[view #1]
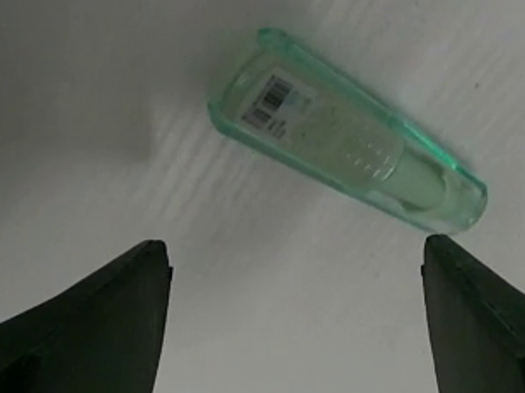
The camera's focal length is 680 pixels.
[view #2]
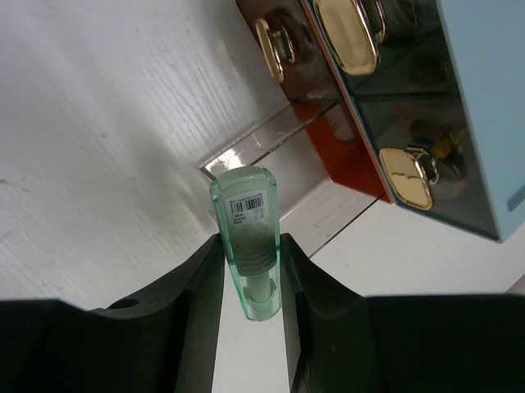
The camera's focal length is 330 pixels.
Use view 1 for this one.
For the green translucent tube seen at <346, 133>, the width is 2.7 cm.
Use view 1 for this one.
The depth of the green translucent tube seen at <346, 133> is 16.9 cm.
